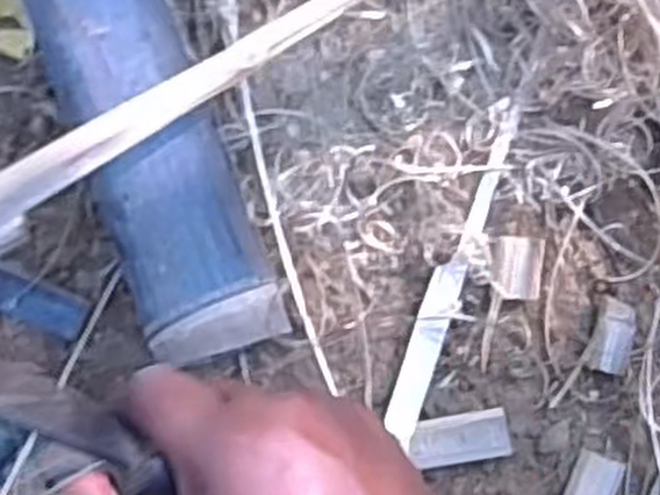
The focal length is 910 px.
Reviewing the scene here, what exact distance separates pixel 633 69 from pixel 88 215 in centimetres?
43.6

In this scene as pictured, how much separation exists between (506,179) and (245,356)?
24.5 cm

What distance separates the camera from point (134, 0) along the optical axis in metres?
0.703

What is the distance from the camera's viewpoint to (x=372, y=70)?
2.418 ft

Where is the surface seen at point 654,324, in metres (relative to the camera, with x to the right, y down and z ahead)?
(0.251, 0.060, 0.672)

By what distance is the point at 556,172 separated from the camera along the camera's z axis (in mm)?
696

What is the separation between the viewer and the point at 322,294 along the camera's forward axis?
731 mm

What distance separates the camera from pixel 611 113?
68.7cm

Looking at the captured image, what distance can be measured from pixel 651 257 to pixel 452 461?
22.5cm

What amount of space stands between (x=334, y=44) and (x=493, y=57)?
125 mm

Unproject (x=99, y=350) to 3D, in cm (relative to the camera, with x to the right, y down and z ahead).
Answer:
(-16.5, 7.9, 76.7)

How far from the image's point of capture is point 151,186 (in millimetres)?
675

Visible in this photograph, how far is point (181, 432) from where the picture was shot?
13.31 inches

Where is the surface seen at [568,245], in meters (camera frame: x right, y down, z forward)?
(0.189, -0.002, 0.703)

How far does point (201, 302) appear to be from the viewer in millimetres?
661

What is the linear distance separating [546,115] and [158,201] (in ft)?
0.954

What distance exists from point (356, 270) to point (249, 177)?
0.106m

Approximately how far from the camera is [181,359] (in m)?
0.666
